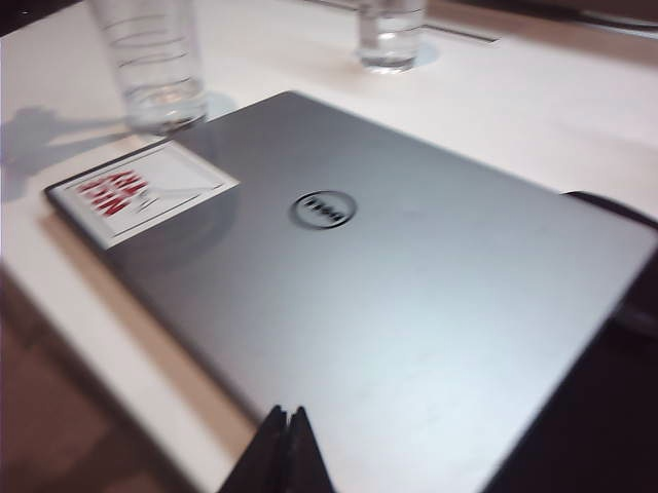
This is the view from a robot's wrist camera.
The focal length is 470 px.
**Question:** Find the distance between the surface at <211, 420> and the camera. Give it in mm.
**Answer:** The surface at <211, 420> sits about 209 mm away.

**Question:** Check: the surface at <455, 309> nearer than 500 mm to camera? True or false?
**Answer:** true

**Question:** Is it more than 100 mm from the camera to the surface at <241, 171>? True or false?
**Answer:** true

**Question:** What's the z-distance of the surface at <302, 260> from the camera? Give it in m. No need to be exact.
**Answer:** Estimated at 0.26 m.

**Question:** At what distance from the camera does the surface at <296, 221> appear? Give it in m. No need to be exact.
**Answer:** Depth: 0.28 m.

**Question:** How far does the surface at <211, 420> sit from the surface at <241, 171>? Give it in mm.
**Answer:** It comes to 178 mm.

